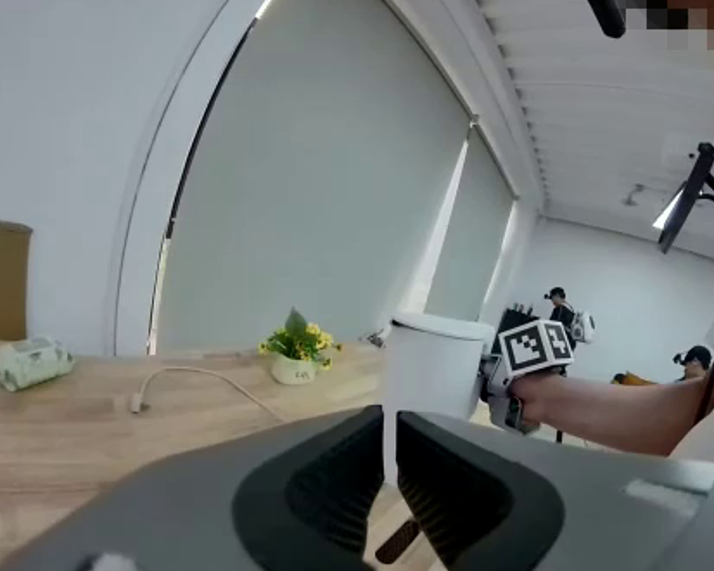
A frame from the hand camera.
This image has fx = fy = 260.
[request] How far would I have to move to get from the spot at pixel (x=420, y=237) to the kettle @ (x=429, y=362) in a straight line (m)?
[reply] 1.66 m
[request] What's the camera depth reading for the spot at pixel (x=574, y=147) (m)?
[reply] 2.09 m
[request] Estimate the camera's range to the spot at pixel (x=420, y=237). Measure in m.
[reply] 1.86 m
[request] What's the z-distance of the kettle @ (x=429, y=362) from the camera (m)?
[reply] 0.31 m
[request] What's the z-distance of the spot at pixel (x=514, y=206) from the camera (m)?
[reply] 3.34 m
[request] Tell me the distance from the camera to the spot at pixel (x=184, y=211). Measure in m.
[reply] 0.80 m
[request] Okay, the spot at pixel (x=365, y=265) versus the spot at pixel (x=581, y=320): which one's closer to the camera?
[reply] the spot at pixel (x=365, y=265)
